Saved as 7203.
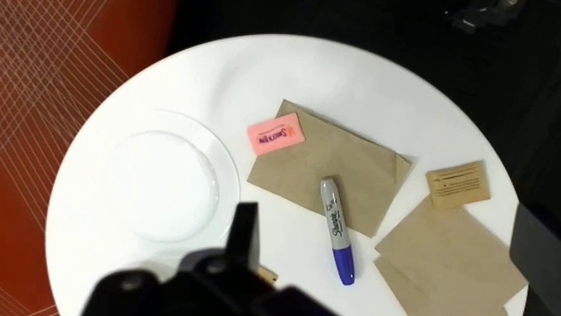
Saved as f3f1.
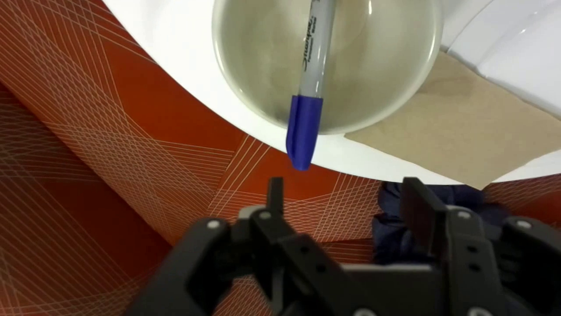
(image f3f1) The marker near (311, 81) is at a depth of 20.9 centimeters.
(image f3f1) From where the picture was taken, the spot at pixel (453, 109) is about 27.7 centimeters away.
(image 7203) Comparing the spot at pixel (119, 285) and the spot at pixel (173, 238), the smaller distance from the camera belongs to the spot at pixel (119, 285).
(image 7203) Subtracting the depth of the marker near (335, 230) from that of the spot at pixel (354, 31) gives 72.4 centimeters.
